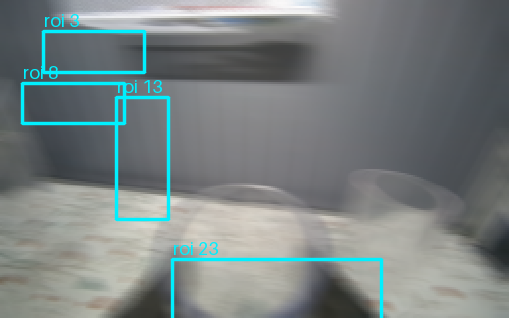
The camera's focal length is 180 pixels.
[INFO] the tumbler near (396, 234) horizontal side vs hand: Right.
